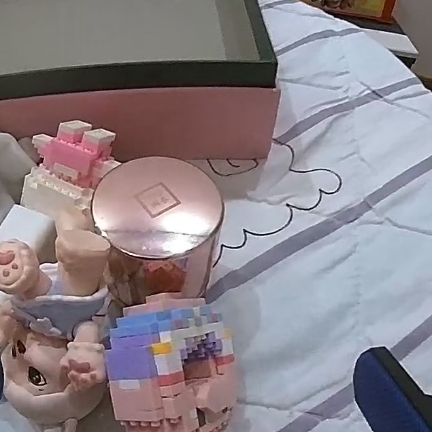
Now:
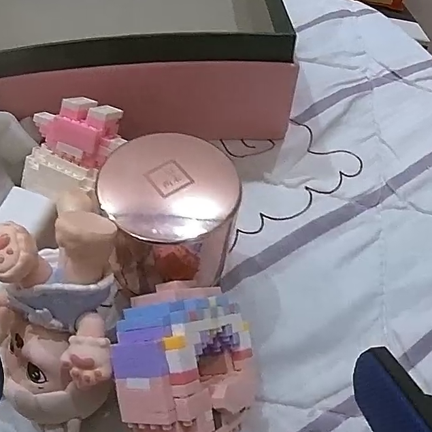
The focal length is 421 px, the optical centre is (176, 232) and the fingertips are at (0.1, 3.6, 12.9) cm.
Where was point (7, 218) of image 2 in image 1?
[11, 235]
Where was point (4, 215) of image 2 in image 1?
[7, 232]
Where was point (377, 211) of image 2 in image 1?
[355, 226]
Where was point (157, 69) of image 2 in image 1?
[148, 94]
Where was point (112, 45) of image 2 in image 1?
[105, 71]
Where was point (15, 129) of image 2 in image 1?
[14, 149]
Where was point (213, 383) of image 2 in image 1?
[197, 385]
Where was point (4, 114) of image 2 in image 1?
[4, 135]
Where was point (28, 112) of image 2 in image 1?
[26, 134]
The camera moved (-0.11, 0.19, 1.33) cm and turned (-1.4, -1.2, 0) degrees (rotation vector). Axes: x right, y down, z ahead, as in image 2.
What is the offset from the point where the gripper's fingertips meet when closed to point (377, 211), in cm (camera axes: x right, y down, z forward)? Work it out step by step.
Same point in image 1: (355, 226)
Lens distortion: too large to triangulate
Depth by eye ≈ 17.5 cm
Right of the camera ≈ 9.2 cm
Down from the camera ≈ -1.0 cm
Offset = (right, down, depth) - fingertips = (9.2, -1.0, 17.5) - (0.1, 3.6, 12.9) = (9.1, -4.6, 4.6) cm
Between the fingers? no
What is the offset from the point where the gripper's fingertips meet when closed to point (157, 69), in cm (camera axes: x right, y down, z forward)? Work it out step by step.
Same point in image 1: (148, 94)
Lens distortion: too large to triangulate
Depth by eye ≈ 16.3 cm
Right of the camera ≈ -0.8 cm
Down from the camera ≈ -6.7 cm
Offset = (right, down, depth) - fingertips = (-0.8, -6.7, 16.3) - (0.1, 3.6, 12.9) = (-0.9, -10.3, 3.4) cm
Between the fingers? no
